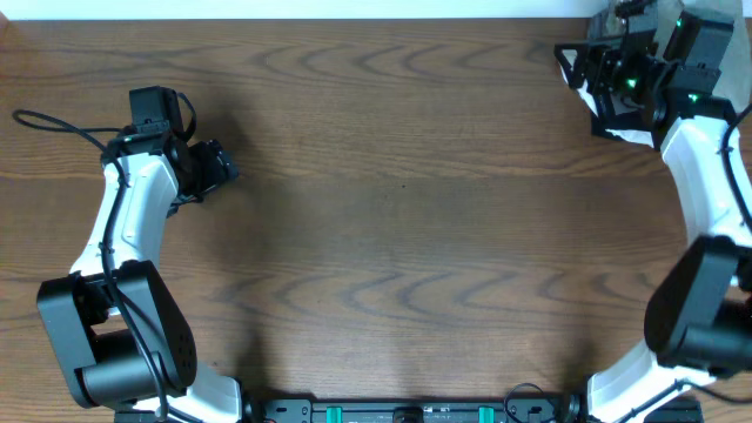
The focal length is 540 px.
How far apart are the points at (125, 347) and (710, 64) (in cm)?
67.2
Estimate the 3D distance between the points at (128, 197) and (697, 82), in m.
0.636
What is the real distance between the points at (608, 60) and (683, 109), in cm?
15.7
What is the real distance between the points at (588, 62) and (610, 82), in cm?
4.1
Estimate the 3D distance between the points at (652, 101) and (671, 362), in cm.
29.1
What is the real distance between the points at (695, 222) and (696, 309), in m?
0.095
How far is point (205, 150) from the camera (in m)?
0.789
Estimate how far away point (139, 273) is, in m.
0.438
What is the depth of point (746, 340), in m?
0.467
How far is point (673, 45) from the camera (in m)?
0.630
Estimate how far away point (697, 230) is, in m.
0.502
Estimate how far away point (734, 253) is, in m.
0.447
